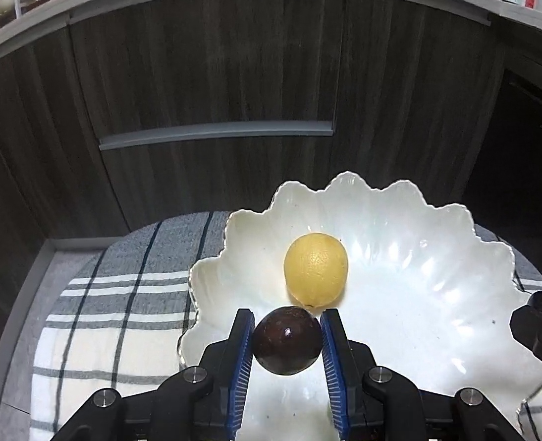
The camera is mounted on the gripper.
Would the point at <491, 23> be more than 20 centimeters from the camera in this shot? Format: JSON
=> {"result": true}
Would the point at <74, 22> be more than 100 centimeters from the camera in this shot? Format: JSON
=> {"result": false}
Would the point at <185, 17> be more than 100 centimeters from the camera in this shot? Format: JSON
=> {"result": false}
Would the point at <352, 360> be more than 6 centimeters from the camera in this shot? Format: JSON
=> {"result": true}
